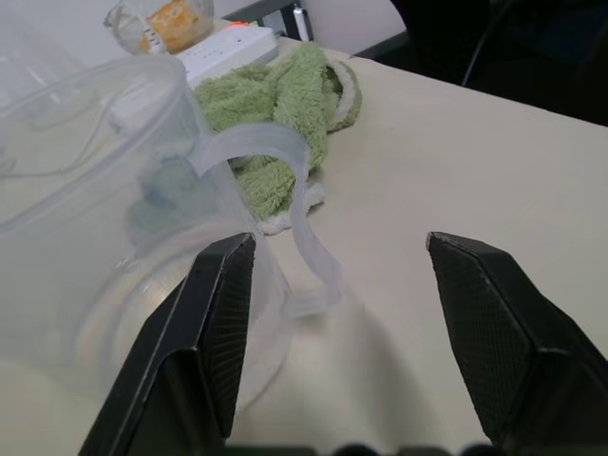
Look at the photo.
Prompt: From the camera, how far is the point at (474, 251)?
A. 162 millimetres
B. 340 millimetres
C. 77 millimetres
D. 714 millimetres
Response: C

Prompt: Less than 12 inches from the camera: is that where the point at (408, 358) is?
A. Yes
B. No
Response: A

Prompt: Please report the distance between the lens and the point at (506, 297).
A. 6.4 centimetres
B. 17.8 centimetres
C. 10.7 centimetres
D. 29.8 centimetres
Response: A

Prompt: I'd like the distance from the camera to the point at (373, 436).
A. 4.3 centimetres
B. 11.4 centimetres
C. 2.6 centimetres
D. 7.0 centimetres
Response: B

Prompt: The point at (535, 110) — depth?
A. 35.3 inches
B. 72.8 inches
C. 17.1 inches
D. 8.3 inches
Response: D

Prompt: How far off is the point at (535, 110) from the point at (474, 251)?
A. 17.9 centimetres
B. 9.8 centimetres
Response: A

